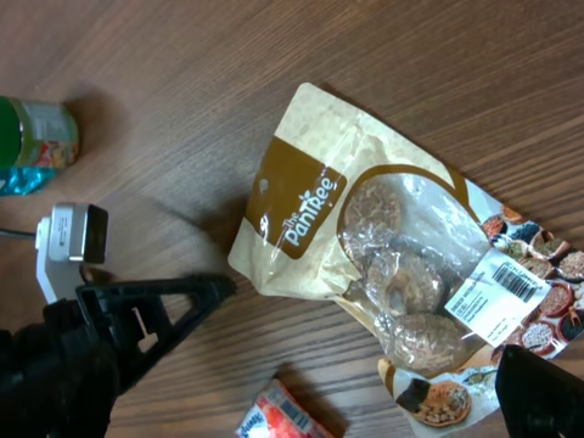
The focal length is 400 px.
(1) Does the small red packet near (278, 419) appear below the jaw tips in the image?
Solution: Yes.
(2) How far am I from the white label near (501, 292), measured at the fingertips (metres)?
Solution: My estimate: 0.183 m.
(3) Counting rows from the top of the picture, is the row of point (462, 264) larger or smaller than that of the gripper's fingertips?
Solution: The row number is smaller for point (462, 264).
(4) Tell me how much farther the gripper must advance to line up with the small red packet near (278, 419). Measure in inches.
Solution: About 5.6 in.
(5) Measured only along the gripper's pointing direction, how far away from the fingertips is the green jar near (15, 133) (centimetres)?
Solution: Around 27.6 cm to go.
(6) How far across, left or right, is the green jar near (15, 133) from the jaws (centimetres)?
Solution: Approximately 26.4 cm to the left.
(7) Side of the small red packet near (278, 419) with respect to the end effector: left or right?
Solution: For the small red packet near (278, 419), it's left.
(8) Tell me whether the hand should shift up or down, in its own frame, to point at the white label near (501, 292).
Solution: The gripper should go down.
